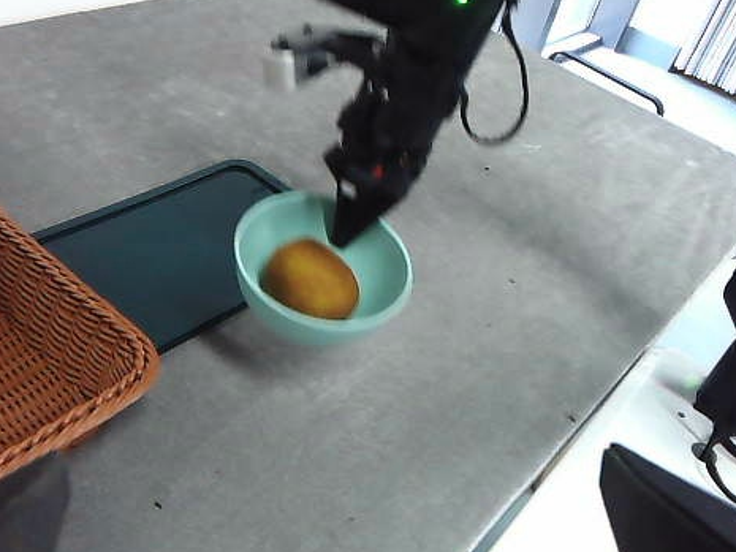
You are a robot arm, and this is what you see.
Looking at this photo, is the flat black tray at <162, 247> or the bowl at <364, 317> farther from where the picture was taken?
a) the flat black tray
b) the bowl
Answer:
a
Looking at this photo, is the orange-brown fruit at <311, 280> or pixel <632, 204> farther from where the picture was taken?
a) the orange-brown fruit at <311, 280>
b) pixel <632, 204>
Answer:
b
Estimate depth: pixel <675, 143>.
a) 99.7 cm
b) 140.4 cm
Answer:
a
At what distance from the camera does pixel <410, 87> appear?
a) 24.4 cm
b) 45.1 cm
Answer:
b
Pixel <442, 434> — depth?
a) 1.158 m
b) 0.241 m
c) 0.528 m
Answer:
c
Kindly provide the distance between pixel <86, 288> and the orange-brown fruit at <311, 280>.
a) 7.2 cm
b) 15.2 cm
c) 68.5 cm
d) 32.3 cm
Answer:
b
